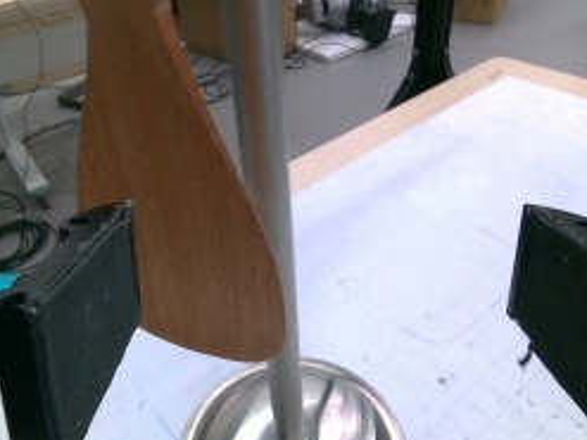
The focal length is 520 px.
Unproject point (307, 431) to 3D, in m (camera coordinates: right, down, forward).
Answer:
(0.009, 0.135, 0.332)

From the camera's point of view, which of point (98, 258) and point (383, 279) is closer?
point (98, 258)

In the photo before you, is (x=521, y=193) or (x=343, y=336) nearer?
(x=343, y=336)

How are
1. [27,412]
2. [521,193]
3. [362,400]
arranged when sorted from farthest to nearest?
[521,193] > [362,400] > [27,412]

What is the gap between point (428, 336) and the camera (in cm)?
40.5

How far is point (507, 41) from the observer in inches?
97.48

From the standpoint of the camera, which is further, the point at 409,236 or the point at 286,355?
the point at 409,236

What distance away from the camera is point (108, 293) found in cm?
8.4

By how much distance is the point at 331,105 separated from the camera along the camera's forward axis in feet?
6.66

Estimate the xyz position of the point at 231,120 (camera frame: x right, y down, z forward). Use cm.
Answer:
(-23.6, -37.9, 193.9)

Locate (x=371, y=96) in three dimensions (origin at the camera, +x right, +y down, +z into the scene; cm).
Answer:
(31.4, -49.8, 207.6)

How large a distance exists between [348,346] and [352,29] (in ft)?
7.71

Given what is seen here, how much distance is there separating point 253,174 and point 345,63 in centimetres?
228.4

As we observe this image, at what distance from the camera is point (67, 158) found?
1.80 m

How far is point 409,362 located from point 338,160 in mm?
288

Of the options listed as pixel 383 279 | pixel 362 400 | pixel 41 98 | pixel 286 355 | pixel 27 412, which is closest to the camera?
pixel 27 412

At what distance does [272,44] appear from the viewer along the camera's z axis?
16.6 cm

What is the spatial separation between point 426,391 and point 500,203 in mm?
246

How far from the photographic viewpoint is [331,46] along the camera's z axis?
2.41 m

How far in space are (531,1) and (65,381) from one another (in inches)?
134.73

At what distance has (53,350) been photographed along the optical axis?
0.216 ft

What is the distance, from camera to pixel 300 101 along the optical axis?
2077mm
